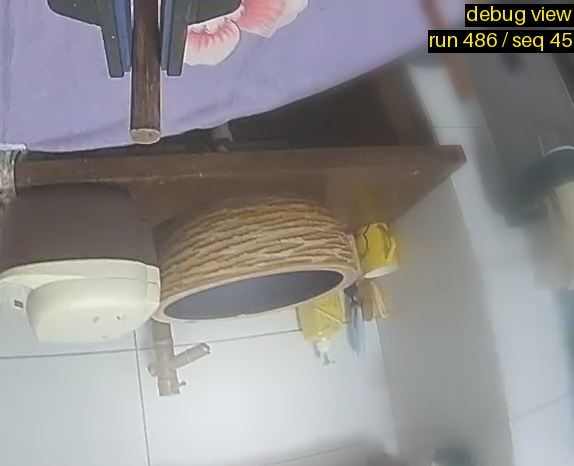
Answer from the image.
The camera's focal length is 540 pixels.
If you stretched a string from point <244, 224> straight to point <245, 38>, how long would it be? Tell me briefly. 38.1 centimetres
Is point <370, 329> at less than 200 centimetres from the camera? yes
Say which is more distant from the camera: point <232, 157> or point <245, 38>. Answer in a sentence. My answer is point <232, 157>.
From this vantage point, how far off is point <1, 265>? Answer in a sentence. That's 65.3 centimetres.
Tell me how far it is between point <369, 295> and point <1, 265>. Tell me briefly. 84.8 centimetres
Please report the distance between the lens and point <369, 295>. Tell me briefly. Maybe 126.4 centimetres.
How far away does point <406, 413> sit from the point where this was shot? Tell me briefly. Roughly 121.2 centimetres.
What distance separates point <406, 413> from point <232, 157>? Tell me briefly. Around 77.3 centimetres, point to point.
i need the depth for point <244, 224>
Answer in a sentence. That's 83.5 centimetres.
